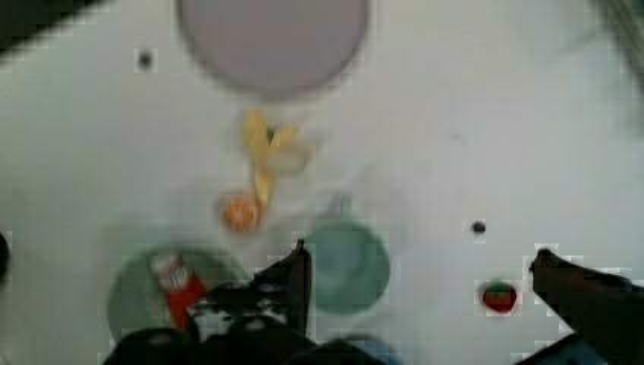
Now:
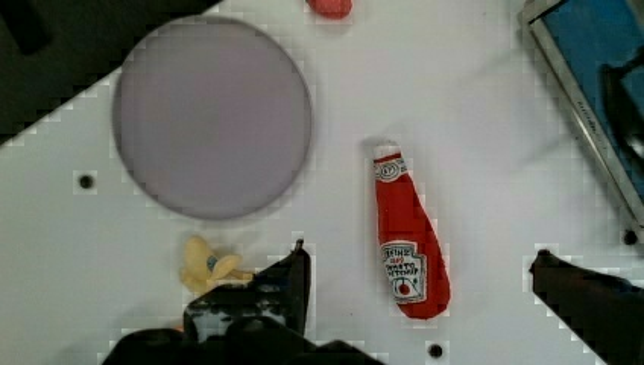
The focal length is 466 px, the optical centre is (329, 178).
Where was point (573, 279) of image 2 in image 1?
on the gripper
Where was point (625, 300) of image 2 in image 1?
on the gripper
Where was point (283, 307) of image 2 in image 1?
on the gripper
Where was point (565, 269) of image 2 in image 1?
on the gripper
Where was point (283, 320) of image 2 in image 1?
on the gripper
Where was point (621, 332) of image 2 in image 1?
on the gripper
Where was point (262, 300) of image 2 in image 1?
on the gripper
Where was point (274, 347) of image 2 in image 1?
on the gripper
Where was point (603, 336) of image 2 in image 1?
on the gripper
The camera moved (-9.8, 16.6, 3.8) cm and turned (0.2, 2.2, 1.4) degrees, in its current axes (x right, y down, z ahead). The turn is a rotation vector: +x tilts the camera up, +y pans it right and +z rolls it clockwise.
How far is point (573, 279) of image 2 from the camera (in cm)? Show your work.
Same point in image 1: it moves with the camera, so can't triangulate
Depth ≈ 14.5 cm
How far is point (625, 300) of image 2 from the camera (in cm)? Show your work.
Same point in image 1: it moves with the camera, so can't triangulate
Depth ≈ 12.1 cm
